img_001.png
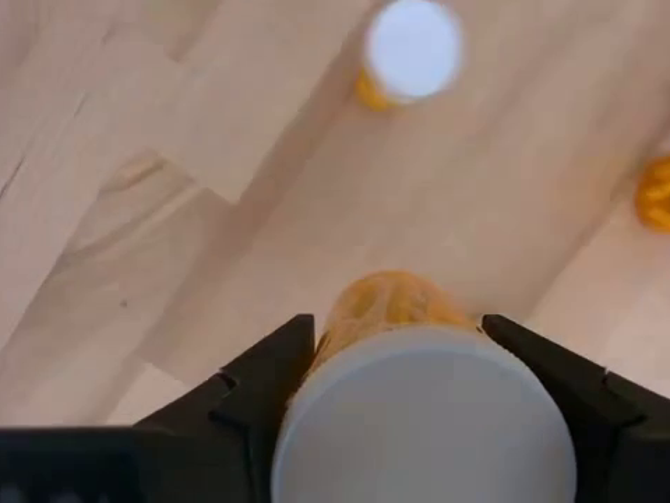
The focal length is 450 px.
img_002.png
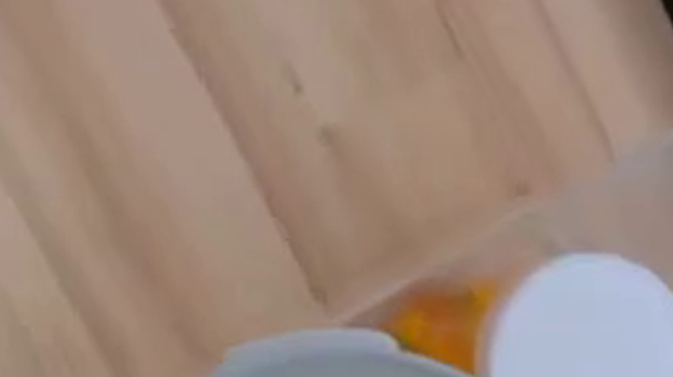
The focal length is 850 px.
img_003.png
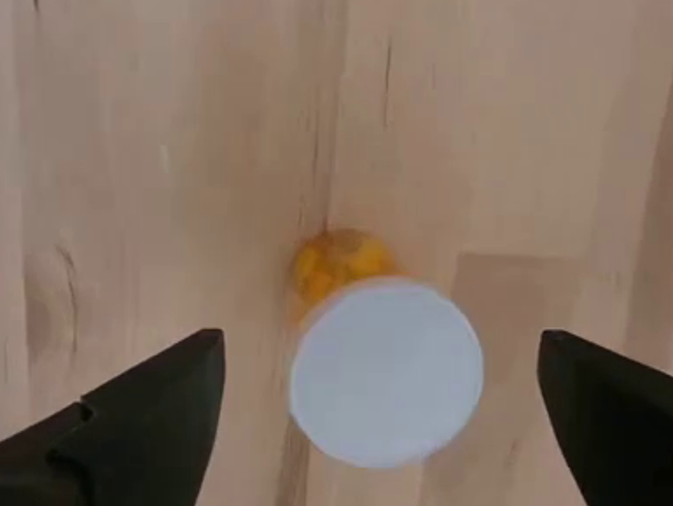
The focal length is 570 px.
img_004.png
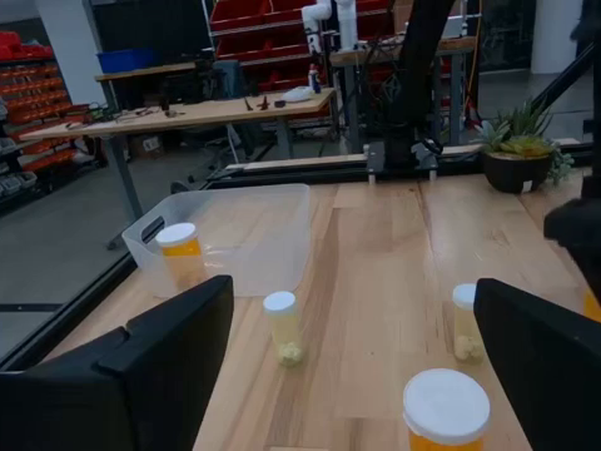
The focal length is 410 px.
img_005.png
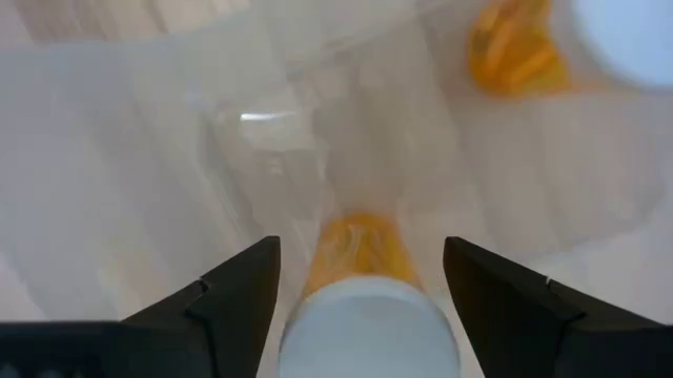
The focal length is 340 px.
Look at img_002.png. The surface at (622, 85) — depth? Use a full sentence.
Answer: The surface at (622, 85) is at a depth of 26.5 cm.
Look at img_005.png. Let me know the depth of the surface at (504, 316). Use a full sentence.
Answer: The estimated depth of the surface at (504, 316) from the camera is 7.6 cm.
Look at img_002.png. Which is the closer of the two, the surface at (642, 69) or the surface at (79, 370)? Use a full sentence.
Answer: Of the surface at (642, 69) and the surface at (79, 370), the camera is closer to the surface at (79, 370).
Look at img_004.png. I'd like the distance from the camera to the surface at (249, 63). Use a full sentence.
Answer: The range from the camera to the surface at (249, 63) is 352.7 cm.
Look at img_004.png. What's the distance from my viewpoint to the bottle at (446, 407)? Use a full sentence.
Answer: Along the camera's viewing axis, the bottle at (446, 407) is 20.8 cm out.
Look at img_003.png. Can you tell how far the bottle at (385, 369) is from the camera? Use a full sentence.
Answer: The z-distance from the camera to the bottle at (385, 369) is 12.6 cm.
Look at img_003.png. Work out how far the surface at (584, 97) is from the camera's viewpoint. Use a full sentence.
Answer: The distance between the lens and the surface at (584, 97) is 18.5 cm.
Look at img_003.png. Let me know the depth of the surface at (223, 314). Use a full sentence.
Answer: The surface at (223, 314) has a depth from the camera of 18.6 cm.
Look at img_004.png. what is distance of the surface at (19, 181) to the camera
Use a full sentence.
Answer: The surface at (19, 181) is at a depth of 405.4 cm.
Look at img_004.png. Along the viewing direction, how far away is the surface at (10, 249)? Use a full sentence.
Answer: In camera coordinates, the surface at (10, 249) has a depth of 317.7 cm.
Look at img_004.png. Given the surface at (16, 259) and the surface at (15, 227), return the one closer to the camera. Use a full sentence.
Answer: Measured from the camera, the closer of the surface at (16, 259) and the surface at (15, 227) is the surface at (16, 259).
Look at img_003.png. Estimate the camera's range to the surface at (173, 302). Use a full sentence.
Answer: The depth of the surface at (173, 302) is 18.3 cm.
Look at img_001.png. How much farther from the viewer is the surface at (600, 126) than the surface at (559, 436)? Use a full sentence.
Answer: The surface at (600, 126) is more remote from the camera than the surface at (559, 436) by 13.4 cm.
